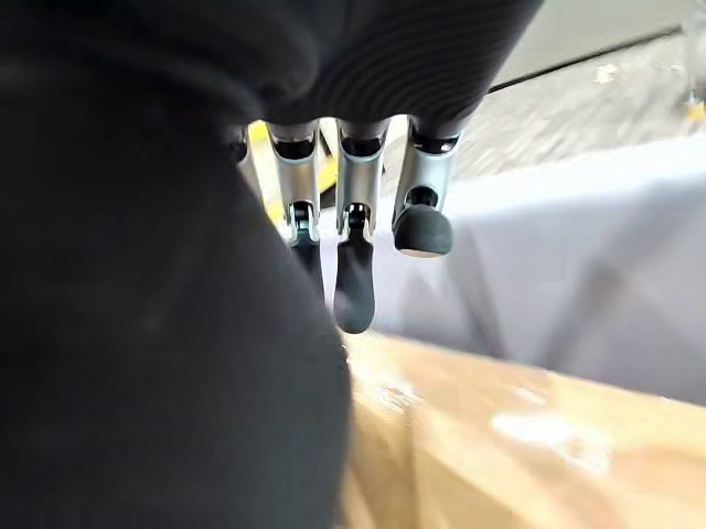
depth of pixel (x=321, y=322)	0.071 meters.
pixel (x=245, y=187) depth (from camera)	0.062 meters.
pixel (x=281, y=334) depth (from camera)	0.061 meters.
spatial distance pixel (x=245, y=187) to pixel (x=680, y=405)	0.214 meters.
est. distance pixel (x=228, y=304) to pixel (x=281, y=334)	0.011 meters.
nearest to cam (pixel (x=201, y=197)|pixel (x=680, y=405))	Pixel (x=201, y=197).
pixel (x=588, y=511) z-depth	0.142 meters.
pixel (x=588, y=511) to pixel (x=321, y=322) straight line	0.154 meters.
